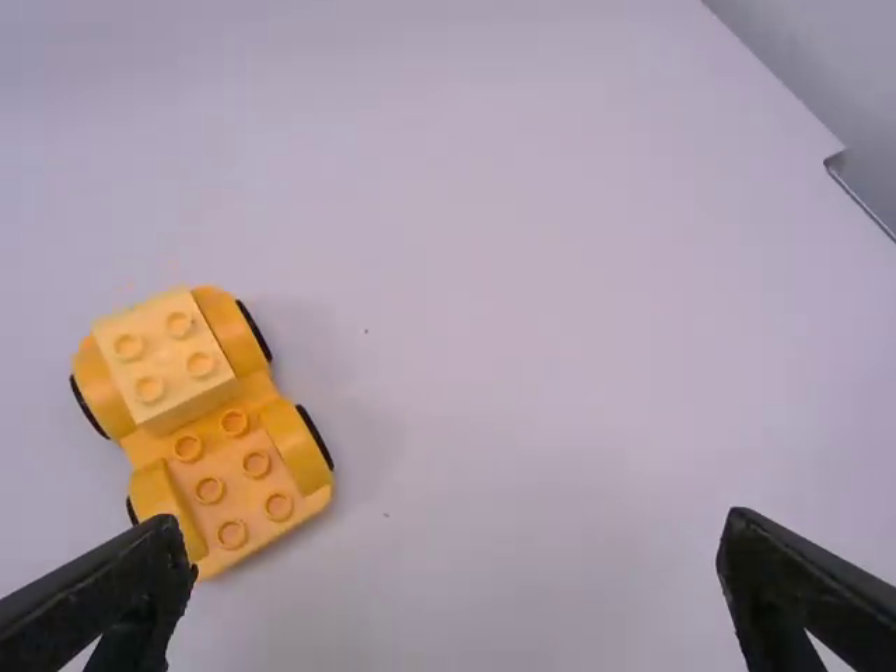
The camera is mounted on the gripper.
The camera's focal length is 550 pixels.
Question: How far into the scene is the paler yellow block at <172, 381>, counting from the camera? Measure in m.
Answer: Roughly 0.169 m.

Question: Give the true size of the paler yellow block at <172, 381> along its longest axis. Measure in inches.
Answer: Maybe 3.4 in.

